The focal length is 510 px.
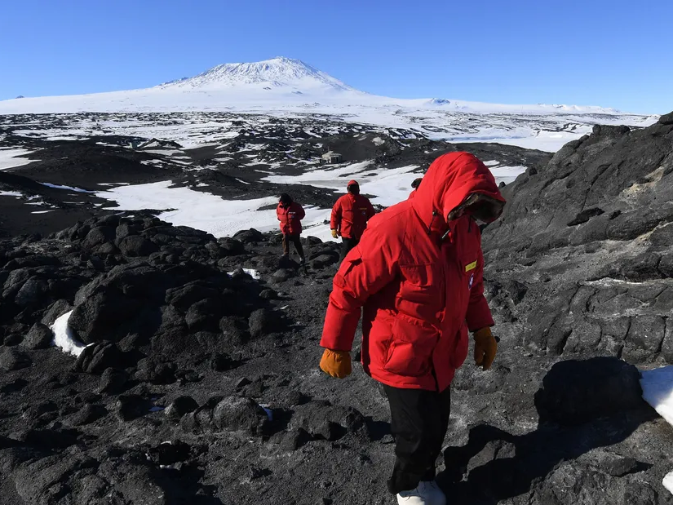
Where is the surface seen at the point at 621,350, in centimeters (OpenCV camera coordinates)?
(232, 80, 419)

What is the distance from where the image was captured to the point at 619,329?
4295 millimetres

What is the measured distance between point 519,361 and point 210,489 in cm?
285

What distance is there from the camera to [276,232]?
16.6 m

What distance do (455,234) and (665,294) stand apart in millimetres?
3452

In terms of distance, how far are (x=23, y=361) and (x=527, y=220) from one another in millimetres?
7787

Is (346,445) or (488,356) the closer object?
(488,356)

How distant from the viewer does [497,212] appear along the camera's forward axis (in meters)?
2.38

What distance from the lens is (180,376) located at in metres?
5.67

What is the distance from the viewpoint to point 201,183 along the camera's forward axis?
28.6 metres

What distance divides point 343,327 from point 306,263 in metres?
7.33

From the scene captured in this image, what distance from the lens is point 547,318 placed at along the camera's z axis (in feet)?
16.6

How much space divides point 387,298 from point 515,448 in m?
1.42

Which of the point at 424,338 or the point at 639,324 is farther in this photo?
the point at 639,324

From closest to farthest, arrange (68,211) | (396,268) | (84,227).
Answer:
(396,268) < (84,227) < (68,211)

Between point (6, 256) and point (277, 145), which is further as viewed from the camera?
point (277, 145)

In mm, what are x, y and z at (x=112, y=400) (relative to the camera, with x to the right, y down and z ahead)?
(-2309, 1519, 5245)

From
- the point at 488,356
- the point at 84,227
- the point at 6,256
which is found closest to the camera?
the point at 488,356

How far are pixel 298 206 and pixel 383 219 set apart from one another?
8042mm

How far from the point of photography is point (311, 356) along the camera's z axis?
6029 mm

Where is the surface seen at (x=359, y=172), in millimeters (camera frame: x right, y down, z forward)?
(1581, -5562, 35575)

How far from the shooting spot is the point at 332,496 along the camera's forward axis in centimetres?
315

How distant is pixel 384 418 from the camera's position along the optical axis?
162 inches
